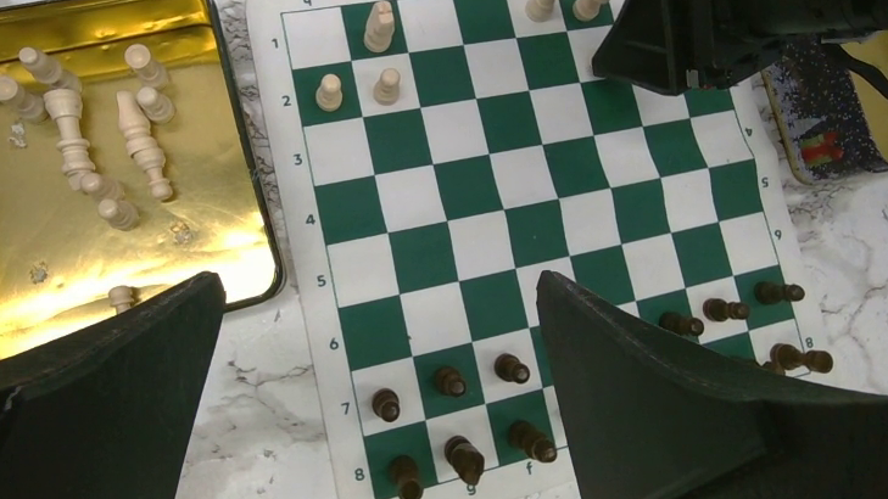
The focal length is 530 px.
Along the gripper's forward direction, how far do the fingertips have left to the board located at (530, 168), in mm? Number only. 158
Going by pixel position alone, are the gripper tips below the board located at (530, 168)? yes
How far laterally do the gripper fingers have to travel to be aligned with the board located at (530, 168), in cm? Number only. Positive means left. -8.9
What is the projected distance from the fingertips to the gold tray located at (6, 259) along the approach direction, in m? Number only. 0.084
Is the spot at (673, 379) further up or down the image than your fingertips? down
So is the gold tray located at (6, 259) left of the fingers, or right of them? left
